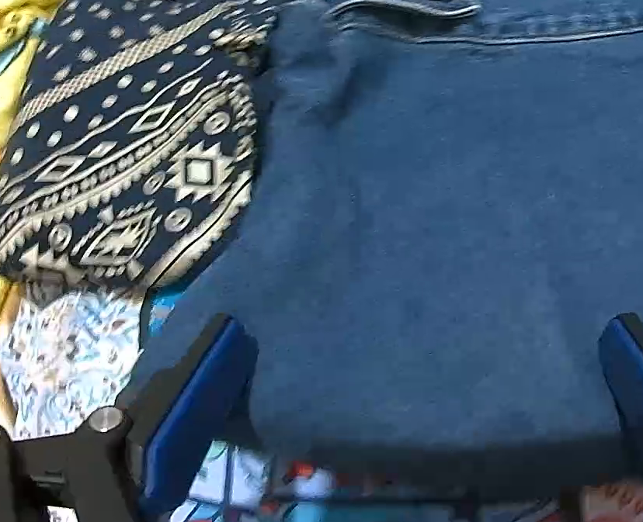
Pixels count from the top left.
deeper of pixel [177, 133] and pixel [142, 425]: pixel [177, 133]
pixel [194, 152]–pixel [606, 447] distance: 216 mm
pixel [599, 107] observed depth: 149 mm
pixel [91, 188] minus pixel [606, 447] depth: 135 mm
pixel [194, 152] camera range: 233 mm
range to pixel [57, 307]: 234 mm
